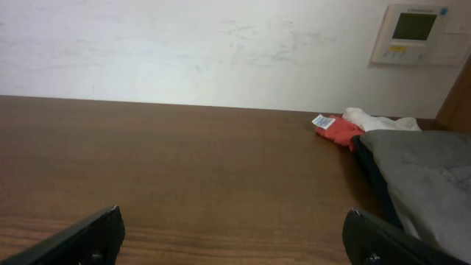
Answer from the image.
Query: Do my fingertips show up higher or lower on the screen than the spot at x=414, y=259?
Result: higher
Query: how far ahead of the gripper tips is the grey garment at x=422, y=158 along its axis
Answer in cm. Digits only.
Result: 24.6
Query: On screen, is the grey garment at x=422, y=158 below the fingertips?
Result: no
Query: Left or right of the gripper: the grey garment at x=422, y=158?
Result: right
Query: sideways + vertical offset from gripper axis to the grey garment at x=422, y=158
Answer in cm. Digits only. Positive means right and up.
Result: [29.1, -11.9]
